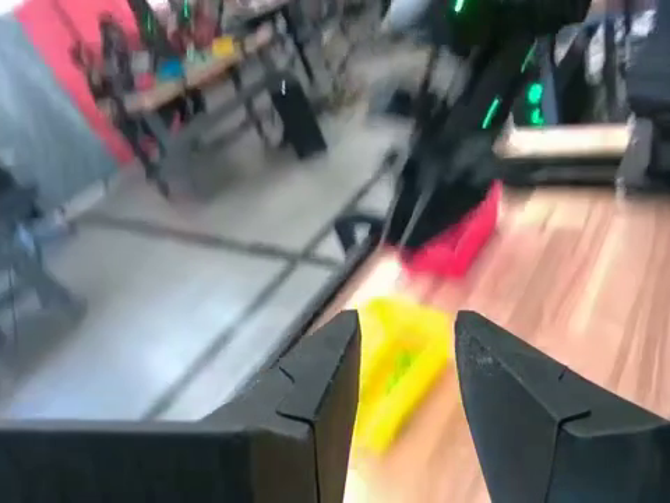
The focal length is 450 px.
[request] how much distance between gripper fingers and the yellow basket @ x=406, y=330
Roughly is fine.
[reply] 41 centimetres
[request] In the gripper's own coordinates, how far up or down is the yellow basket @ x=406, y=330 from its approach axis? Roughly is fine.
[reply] 20 centimetres down
